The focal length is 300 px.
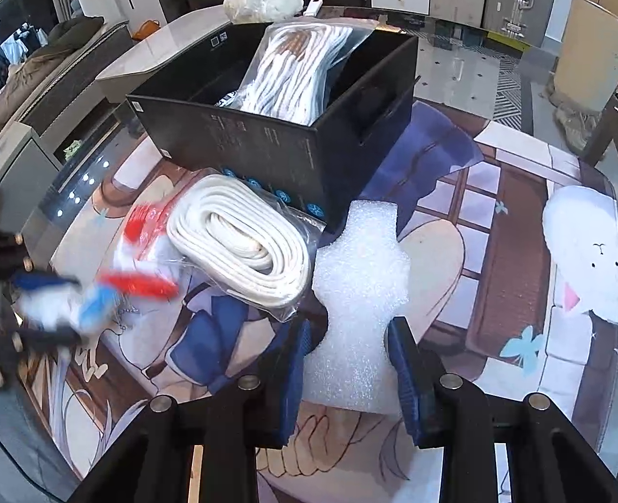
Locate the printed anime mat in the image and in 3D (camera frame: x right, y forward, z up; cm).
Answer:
[505, 218], at (11.8, 15.2, 2.1)

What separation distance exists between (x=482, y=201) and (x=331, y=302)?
11.5cm

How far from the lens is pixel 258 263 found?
0.140 m

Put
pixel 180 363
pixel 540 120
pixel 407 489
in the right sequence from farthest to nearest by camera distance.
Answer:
pixel 540 120
pixel 180 363
pixel 407 489

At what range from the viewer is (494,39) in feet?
0.945

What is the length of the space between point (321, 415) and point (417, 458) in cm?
4.9

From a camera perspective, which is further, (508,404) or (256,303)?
(256,303)

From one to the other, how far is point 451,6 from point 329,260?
172.3 cm

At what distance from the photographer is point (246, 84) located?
15.2cm

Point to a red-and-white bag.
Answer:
[145, 257]

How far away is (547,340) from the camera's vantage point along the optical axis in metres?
0.114

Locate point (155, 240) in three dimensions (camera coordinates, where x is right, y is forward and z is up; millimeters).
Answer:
(-88, 154, 6)

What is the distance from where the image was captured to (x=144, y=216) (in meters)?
0.164

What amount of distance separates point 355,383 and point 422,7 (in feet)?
5.981

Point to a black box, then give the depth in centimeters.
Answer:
(257, 145), 13.4 centimeters

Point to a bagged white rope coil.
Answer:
(242, 242)

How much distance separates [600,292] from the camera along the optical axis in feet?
0.379

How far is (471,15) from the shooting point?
1014 millimetres

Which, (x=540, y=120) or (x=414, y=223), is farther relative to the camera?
(x=540, y=120)

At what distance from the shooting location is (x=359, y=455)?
110 millimetres

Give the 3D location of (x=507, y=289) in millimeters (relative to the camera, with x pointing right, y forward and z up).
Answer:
(105, 132, -21)
